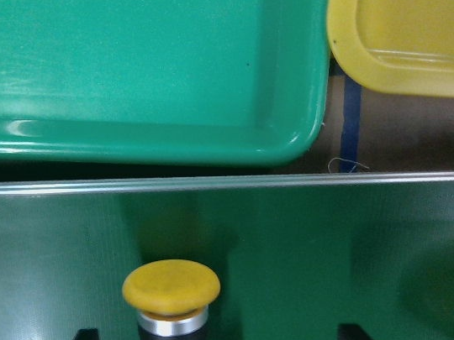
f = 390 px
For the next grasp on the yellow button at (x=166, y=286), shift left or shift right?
left
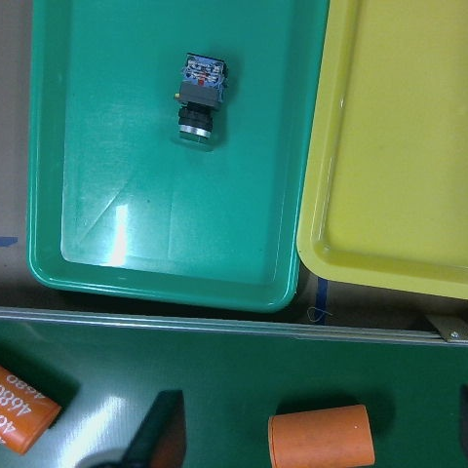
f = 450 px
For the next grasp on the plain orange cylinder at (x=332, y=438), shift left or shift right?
right
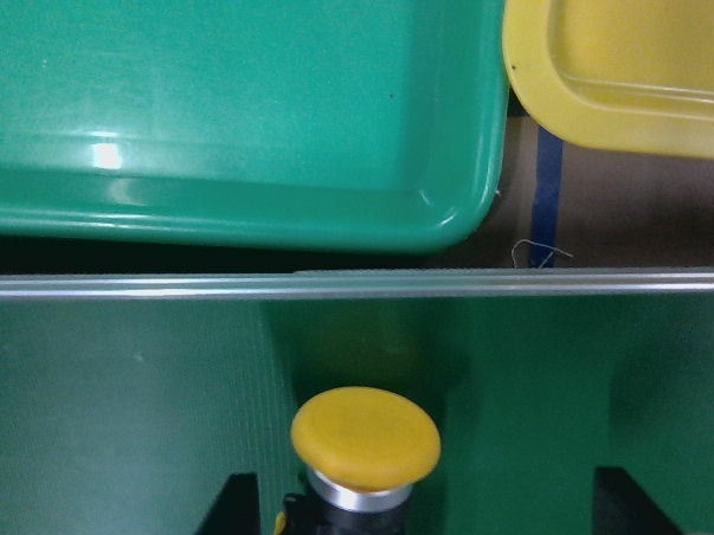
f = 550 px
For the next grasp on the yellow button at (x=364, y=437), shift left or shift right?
left
